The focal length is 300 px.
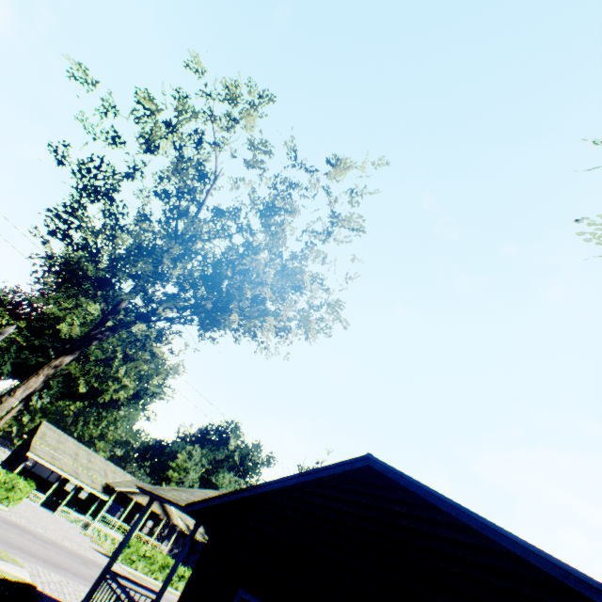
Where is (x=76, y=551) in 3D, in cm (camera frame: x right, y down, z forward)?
(-1669, 1865, 2239)

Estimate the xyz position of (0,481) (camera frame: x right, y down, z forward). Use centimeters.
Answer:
(-2326, 1394, 2330)

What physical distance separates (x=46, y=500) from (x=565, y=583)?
54.5 metres

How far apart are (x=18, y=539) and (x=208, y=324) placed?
16.8 meters

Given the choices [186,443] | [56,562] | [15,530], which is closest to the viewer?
[56,562]

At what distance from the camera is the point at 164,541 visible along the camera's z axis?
44.8 meters

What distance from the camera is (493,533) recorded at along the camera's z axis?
4.70 meters

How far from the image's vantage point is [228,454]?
79500mm

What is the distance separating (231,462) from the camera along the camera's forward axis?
7581 centimetres

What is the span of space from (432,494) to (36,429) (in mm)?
55589

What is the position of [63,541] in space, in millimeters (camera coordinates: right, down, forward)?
(-18099, 18314, 22938)

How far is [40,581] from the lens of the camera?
533 inches

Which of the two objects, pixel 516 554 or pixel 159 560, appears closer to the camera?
pixel 516 554

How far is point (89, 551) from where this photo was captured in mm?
24453

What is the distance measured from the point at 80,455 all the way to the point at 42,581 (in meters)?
32.1

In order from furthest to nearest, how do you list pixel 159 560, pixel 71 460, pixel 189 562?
pixel 189 562 → pixel 71 460 → pixel 159 560

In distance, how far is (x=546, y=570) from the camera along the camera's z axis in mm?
4090

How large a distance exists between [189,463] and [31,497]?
118ft

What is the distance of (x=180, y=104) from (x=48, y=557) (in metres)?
25.2

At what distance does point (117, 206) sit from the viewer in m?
11.0

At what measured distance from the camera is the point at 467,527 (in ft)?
17.6

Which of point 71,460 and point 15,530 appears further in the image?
point 71,460
